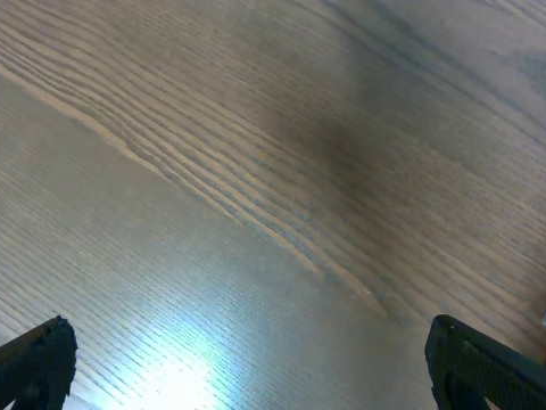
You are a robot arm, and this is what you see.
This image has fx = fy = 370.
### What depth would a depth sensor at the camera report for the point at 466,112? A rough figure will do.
~33 cm.

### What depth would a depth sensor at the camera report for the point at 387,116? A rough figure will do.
~33 cm.

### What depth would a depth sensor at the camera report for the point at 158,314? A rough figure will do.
~30 cm.

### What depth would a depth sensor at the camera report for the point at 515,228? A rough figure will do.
~32 cm.

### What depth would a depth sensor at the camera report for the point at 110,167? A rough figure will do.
~31 cm.

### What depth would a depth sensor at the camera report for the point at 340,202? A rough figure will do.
~32 cm.

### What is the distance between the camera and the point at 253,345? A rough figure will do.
~30 cm.

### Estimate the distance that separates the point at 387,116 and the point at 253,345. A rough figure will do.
~22 cm.

